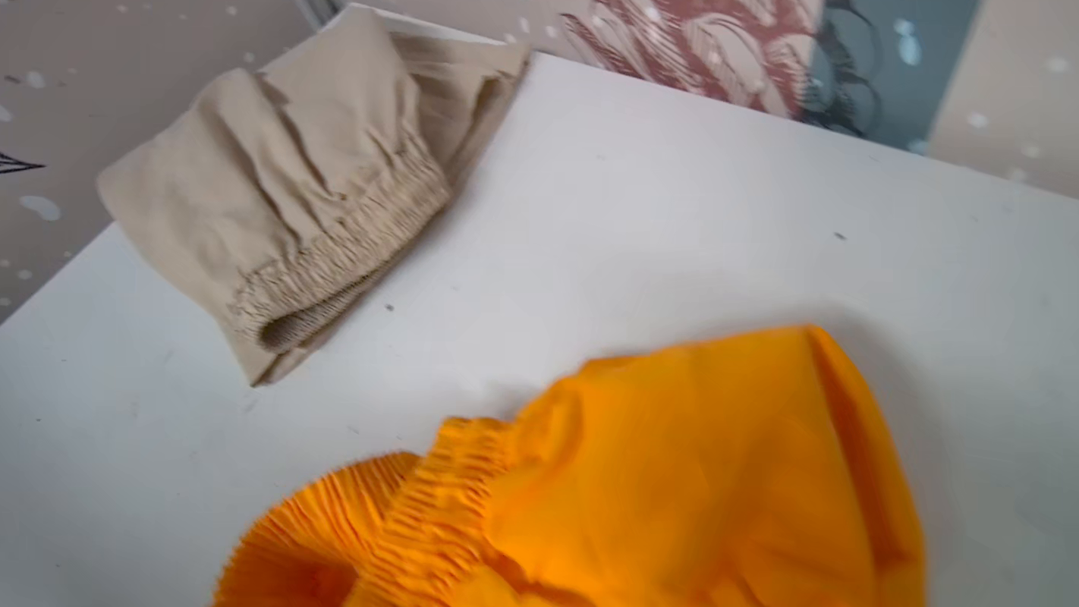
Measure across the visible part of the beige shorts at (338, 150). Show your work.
Real size ≈ 32.1 cm
Opposite edges: (177, 288), (475, 35)
Size in the image = √((475 − 177)² + (288 − 35)²) = 391 px
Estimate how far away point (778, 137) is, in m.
0.361
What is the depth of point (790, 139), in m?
0.359
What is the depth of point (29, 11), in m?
0.428
